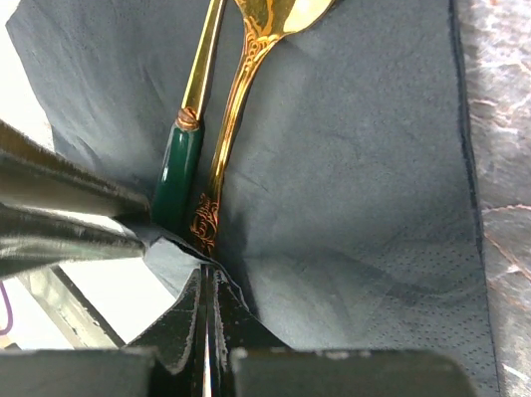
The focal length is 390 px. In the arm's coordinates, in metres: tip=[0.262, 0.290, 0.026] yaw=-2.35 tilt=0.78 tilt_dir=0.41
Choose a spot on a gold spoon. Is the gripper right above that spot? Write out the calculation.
Gold spoon: at (276, 10)
Spot straight below the gripper: (231, 262)
Error right in the picture ≈ 0.017 m
Error up in the picture ≈ 0.091 m
Picture right, in the arm's axes = (cos(yaw), sin(yaw)) = (cos(-2.35), sin(-2.35)) = (-0.703, -0.711)
Picture up, in the arm's axes = (-sin(yaw), cos(yaw)) = (0.711, -0.703)
Move = error right × picture right + error up × picture up = 0.017 × (-0.703, -0.711) + 0.091 × (0.711, -0.703) = (0.053, -0.076) m
Goal = tip + move = (0.262, 0.290) + (0.053, -0.076) = (0.315, 0.214) m
Length of the move = √(0.053² + (-0.076)²) = 0.093 m
Lined up (within 0.02 m)? 0.093 ≥ 0.02, so no
